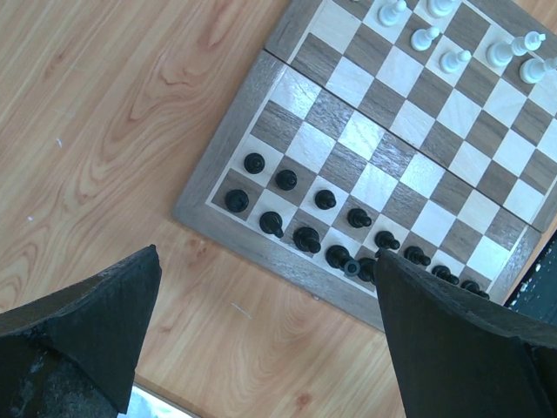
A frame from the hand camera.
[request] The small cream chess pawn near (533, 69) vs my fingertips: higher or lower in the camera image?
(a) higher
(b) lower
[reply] (a) higher
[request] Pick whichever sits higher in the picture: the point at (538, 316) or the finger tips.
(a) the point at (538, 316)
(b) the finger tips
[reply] (b) the finger tips
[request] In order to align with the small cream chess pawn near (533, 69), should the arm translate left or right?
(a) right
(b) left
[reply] (a) right
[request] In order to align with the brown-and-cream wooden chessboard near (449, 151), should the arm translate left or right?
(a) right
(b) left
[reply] (a) right
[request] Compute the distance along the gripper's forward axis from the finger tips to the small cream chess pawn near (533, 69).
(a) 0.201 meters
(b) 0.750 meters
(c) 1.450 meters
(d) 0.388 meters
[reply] (a) 0.201 meters
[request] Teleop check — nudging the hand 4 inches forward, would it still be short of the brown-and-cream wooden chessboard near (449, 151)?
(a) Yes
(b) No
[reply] (a) Yes
